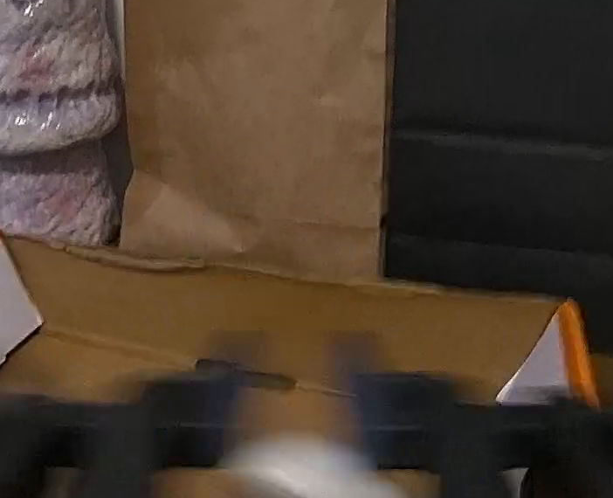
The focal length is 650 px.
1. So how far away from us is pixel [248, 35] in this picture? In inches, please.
16.0
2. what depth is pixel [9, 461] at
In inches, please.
2.7
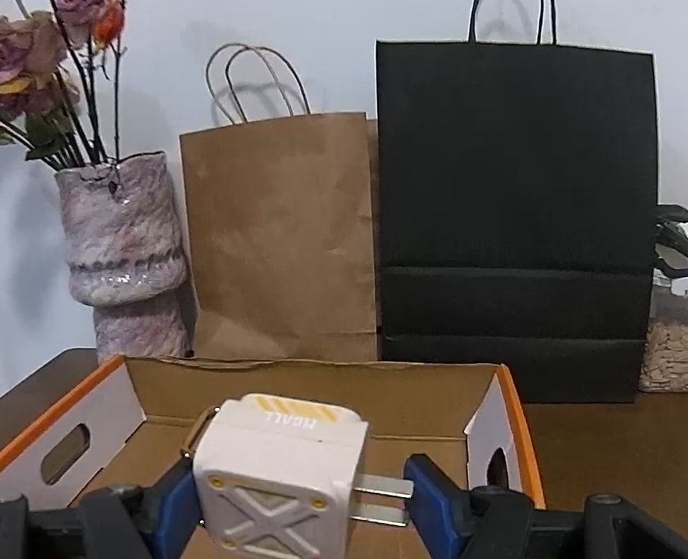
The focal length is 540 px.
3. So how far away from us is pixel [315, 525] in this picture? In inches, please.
4.7
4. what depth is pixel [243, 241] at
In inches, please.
21.2
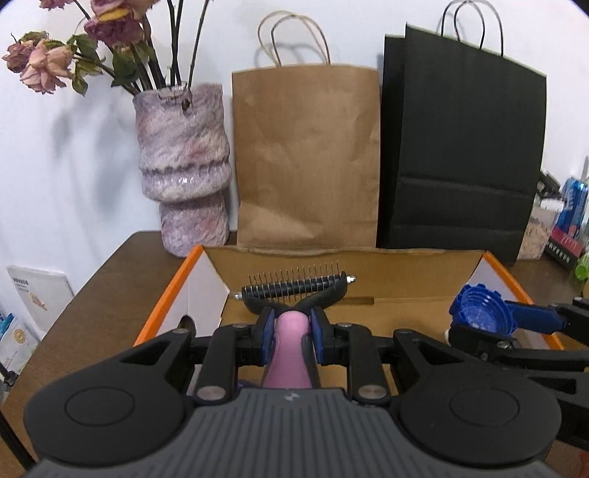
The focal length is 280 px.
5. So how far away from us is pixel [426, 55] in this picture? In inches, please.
9.4
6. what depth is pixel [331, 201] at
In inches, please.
14.5
